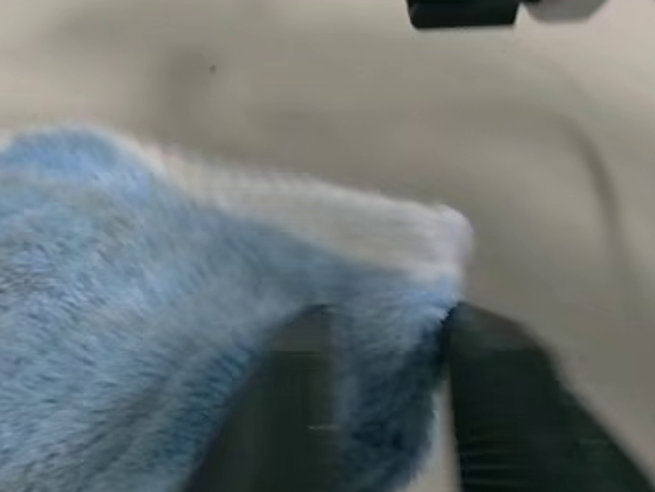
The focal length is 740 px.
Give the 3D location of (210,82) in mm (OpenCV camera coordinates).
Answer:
(-38, -53, 238)

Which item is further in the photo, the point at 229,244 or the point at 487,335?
the point at 229,244

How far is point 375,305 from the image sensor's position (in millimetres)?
100

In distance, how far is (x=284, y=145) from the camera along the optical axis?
223mm

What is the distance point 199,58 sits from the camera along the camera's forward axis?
0.245 meters

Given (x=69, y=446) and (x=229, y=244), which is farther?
(x=229, y=244)

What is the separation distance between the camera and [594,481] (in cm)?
6.6

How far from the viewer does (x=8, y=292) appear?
11.4cm

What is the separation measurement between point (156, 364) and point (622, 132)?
224 mm

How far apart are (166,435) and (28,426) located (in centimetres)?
1.9

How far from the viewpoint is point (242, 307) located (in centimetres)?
11.7

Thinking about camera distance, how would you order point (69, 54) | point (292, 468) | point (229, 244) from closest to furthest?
point (292, 468)
point (229, 244)
point (69, 54)

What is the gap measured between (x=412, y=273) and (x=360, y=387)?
0.020m

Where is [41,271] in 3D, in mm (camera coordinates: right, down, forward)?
(-46, 4, 117)

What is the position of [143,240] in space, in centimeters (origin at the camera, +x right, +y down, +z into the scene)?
(-3.2, -0.1, 12.8)

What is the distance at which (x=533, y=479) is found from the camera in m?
0.066

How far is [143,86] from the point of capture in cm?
22.8

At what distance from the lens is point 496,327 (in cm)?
8.7

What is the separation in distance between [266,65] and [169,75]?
0.111 ft

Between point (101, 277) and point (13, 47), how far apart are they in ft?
0.468

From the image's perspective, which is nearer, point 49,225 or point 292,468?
point 292,468

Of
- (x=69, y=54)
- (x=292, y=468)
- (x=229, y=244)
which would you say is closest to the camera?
(x=292, y=468)

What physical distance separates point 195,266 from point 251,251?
1.1 cm
